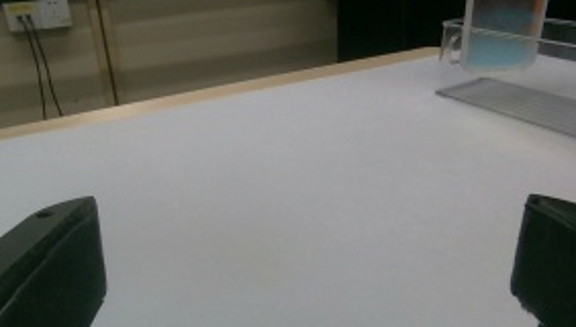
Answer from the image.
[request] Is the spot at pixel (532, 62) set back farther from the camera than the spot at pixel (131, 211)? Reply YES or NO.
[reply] YES.
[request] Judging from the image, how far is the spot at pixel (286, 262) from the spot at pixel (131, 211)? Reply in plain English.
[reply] Close to 112 mm.
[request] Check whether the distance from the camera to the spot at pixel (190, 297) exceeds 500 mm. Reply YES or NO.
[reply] NO.
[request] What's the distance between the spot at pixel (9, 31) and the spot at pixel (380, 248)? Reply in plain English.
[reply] ~1359 mm
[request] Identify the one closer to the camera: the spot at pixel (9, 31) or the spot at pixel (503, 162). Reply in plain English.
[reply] Pretty sure it's the spot at pixel (503, 162).
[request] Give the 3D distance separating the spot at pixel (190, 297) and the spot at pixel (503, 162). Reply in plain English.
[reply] It comes to 259 mm.
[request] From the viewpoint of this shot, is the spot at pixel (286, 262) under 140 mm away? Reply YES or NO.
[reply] NO.
